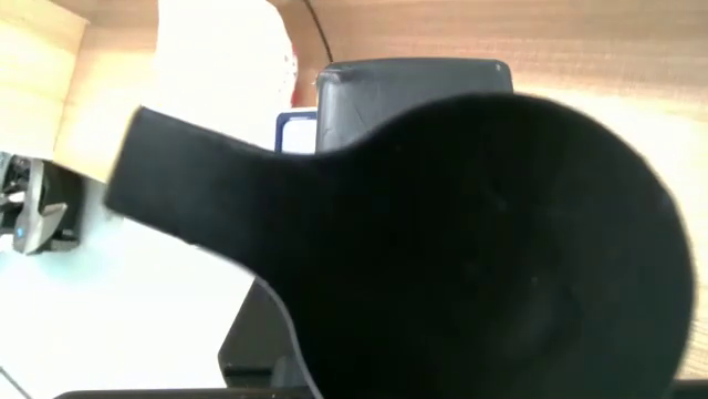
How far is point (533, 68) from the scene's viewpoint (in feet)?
1.270

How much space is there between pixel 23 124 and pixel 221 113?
1.831ft

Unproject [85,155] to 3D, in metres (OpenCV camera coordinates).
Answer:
(-0.587, -0.093, 0.786)

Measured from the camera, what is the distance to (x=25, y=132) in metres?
0.783

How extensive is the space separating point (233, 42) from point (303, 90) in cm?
12.9

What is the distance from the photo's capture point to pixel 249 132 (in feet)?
1.818

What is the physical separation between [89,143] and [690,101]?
3.267 feet

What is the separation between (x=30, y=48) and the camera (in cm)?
75.2

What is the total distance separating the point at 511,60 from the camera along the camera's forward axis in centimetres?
39.9

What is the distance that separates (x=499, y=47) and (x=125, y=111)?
712mm

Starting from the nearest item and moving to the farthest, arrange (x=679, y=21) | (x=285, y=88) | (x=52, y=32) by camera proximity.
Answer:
(x=679, y=21)
(x=285, y=88)
(x=52, y=32)

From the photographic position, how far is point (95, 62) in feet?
2.711

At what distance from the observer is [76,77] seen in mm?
828

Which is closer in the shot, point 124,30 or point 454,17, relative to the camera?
point 454,17

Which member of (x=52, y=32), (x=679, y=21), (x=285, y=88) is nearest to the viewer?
(x=679, y=21)

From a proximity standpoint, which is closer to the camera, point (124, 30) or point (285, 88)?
point (285, 88)

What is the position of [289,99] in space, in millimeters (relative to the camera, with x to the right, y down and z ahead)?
(-85, -130, 474)

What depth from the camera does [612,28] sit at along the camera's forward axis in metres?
0.358

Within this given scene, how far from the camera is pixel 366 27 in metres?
0.492

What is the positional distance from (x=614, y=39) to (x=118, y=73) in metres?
0.877

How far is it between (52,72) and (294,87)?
0.678 metres

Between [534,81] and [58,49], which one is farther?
[58,49]

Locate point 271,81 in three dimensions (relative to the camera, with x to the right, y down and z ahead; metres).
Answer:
(-0.125, -0.178, 0.552)
